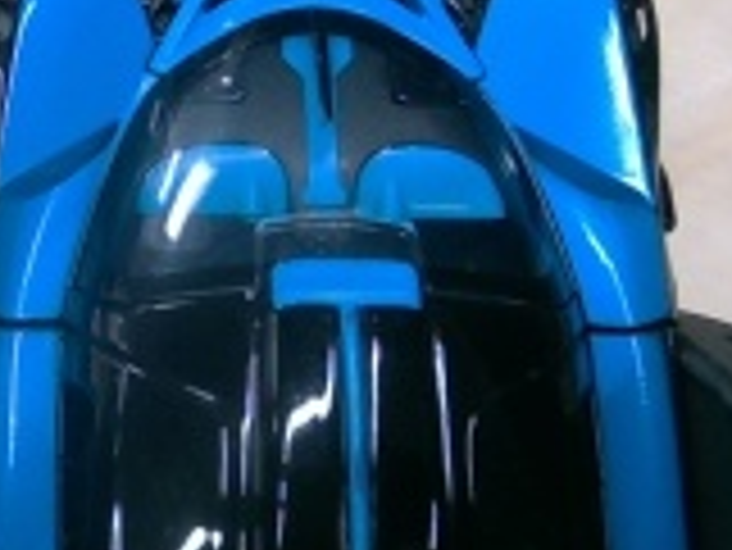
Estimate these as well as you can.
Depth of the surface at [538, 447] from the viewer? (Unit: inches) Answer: About 3.1 in from the camera.
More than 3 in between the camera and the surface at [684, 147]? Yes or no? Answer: Yes
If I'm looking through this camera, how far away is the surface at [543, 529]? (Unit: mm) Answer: 78 mm, roughly.
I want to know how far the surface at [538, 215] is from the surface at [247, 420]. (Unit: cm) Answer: It's about 3.0 cm.
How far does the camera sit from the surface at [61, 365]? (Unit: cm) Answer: Roughly 7.7 cm from the viewpoint.
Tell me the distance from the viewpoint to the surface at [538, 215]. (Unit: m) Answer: I'd say 0.085 m.
